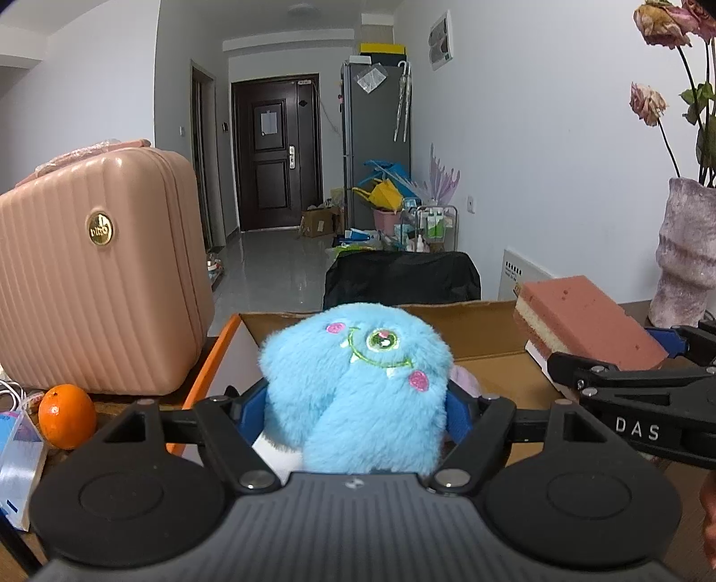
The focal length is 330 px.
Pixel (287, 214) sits 446 cm from the camera.
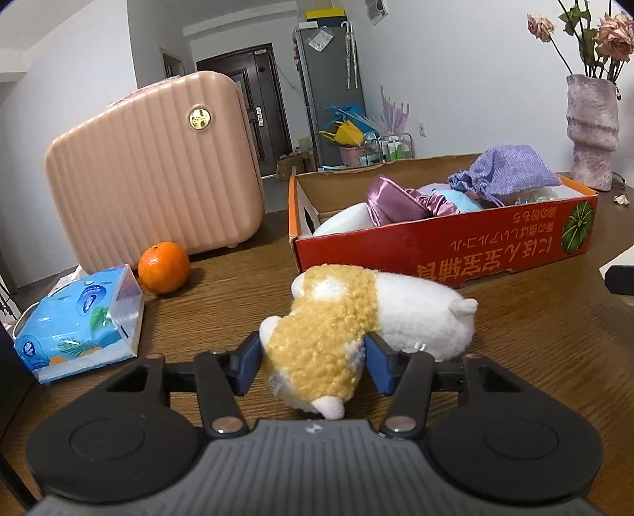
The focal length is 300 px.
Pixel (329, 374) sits 13 cm from the camera.
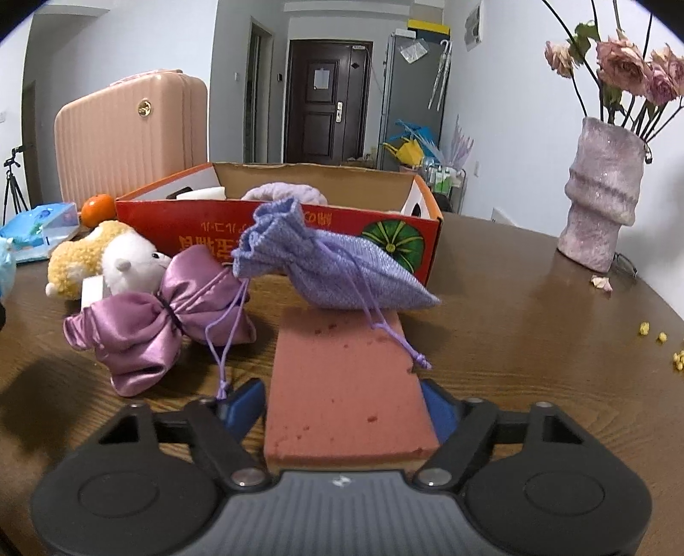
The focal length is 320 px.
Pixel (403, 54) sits 210 cm from the camera.
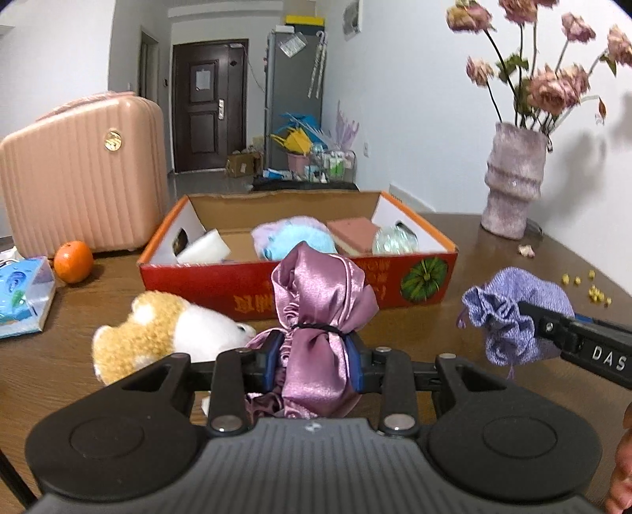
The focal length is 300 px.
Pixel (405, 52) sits 115 cm from the camera.
